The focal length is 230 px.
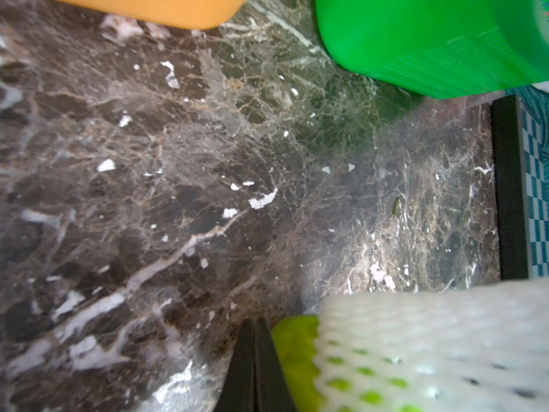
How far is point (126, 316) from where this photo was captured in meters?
0.092

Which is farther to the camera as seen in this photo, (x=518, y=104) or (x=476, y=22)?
(x=518, y=104)

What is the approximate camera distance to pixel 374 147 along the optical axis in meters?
0.206

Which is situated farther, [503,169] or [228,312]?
[503,169]

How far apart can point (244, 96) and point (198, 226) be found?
7.3cm

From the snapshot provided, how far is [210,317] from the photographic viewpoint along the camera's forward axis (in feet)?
0.374

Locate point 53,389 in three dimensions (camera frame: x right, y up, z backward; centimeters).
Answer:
(-8.1, -6.3, -7.8)

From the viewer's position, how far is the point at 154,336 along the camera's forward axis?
9.8cm

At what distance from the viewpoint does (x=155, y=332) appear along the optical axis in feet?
0.324

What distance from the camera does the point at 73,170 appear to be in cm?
8.3

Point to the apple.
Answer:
[293, 356]

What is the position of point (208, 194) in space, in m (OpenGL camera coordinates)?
(-0.035, 0.006, -0.115)

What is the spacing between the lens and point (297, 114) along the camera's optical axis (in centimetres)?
15.4

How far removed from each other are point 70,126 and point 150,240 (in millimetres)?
52

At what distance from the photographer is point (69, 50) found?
83 millimetres

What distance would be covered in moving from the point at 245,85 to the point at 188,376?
144mm

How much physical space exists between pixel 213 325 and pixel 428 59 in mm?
190
